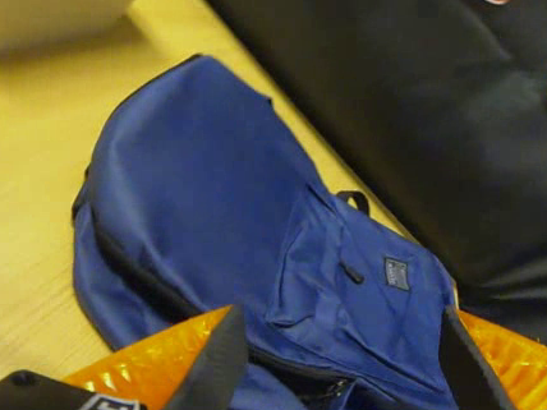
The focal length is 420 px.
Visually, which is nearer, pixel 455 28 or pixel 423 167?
pixel 455 28

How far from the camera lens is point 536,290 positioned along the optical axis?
595mm

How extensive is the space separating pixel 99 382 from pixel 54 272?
13.7 cm

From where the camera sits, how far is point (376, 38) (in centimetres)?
47.7

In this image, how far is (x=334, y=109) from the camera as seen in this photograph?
0.56 metres

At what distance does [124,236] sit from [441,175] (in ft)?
1.54

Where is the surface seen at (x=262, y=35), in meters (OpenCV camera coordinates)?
(-0.023, -0.270, 0.533)

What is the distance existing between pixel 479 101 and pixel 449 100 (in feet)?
0.14

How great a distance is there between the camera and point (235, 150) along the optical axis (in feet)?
0.98

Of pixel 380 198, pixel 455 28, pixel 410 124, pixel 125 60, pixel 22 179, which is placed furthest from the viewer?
pixel 380 198

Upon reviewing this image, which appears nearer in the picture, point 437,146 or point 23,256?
point 23,256

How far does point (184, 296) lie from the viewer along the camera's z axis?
210mm

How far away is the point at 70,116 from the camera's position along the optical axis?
272 millimetres

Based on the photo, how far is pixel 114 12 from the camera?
325 mm

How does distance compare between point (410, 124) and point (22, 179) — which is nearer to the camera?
point (22, 179)

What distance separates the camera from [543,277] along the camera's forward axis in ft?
1.89

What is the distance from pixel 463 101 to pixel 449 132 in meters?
0.05

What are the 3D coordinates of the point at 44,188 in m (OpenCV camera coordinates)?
(-0.146, -0.005, 0.228)

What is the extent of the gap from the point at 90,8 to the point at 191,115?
0.505ft

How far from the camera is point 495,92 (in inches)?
17.80

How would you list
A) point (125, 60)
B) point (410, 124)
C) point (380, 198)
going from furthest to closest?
point (380, 198) > point (410, 124) > point (125, 60)

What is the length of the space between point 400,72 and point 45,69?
0.42 m

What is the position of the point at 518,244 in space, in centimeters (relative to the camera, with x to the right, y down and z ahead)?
(37.8, 8.5, 55.8)
